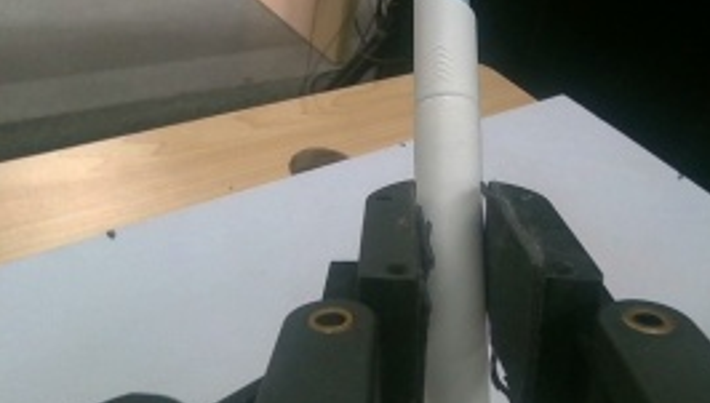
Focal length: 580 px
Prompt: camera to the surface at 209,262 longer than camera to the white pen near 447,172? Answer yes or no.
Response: yes

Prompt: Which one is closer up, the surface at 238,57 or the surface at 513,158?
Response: the surface at 513,158

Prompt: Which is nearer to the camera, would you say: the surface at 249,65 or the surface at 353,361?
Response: the surface at 353,361

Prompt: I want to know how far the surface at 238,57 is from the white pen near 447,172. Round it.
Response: ~184 centimetres

